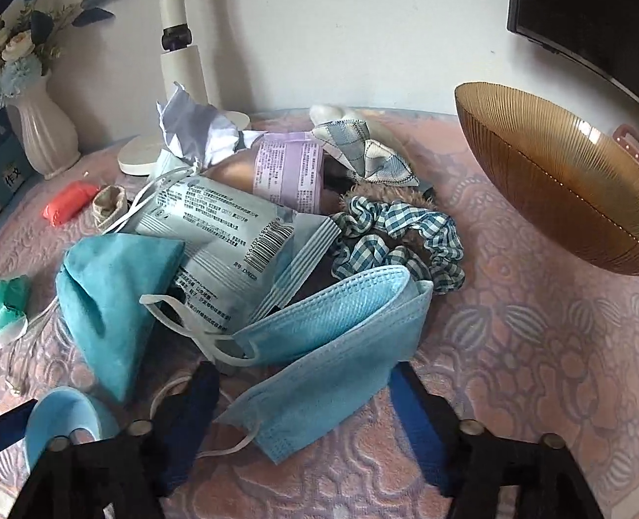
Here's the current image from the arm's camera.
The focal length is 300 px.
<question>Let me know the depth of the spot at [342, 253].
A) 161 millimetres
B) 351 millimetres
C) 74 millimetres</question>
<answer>A</answer>
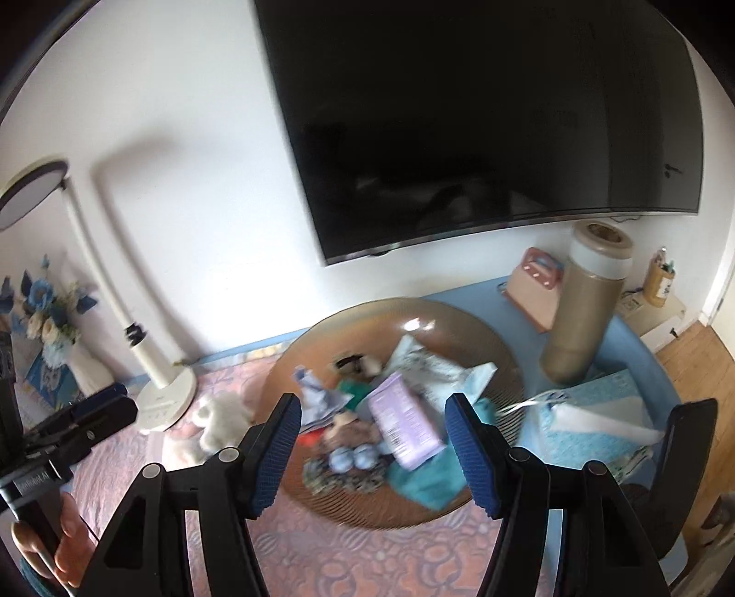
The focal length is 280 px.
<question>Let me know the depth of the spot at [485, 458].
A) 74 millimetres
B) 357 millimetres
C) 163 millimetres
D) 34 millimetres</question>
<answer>A</answer>
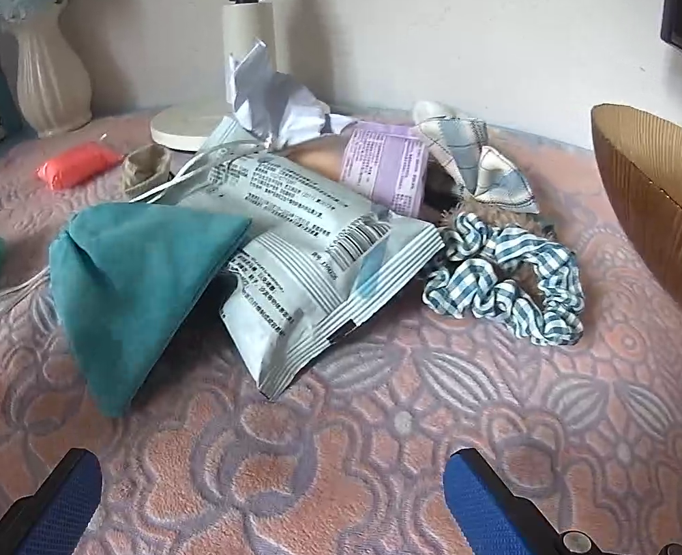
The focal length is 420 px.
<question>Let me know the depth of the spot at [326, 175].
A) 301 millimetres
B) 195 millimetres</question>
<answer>B</answer>
